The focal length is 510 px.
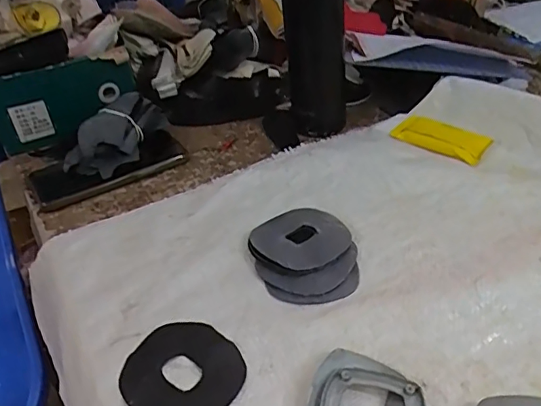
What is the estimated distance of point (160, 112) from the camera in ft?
2.098

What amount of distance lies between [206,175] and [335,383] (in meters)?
0.296

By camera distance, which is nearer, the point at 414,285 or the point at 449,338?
the point at 449,338

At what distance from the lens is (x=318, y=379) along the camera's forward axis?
32.5cm

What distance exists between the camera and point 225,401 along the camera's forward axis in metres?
0.328

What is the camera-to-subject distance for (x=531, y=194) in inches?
18.95

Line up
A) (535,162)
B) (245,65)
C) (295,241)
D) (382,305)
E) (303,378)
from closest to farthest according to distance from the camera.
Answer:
(303,378)
(382,305)
(295,241)
(535,162)
(245,65)

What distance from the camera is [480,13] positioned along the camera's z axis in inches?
29.99

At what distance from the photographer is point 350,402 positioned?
0.319m

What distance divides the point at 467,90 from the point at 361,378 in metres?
0.401

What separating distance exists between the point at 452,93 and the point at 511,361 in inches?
14.05

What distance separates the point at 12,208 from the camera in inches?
44.07

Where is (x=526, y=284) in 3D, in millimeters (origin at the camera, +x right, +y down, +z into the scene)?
(193, 61, 381)

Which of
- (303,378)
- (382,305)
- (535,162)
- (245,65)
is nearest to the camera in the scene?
(303,378)

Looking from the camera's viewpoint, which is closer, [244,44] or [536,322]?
[536,322]

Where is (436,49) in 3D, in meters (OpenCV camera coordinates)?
(0.215, -0.199, 0.655)

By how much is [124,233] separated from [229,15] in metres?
0.494

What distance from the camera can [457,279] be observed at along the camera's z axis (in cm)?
39.4

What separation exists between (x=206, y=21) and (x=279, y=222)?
1.653ft

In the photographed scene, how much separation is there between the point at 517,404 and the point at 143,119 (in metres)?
0.489

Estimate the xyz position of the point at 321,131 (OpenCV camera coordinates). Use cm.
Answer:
(6.2, -8.6, 60.9)

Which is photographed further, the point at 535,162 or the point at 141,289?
the point at 535,162

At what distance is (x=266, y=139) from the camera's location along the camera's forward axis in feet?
2.018
